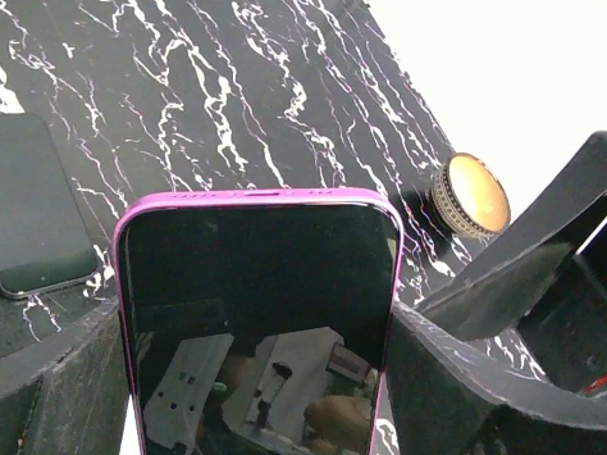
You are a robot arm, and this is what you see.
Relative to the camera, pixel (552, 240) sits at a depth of 0.192 m.
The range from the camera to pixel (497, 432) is 0.077 m.
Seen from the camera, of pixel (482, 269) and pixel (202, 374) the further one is pixel (482, 269).
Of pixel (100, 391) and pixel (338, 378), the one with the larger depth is pixel (338, 378).
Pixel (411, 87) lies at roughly 0.770 m from the camera.
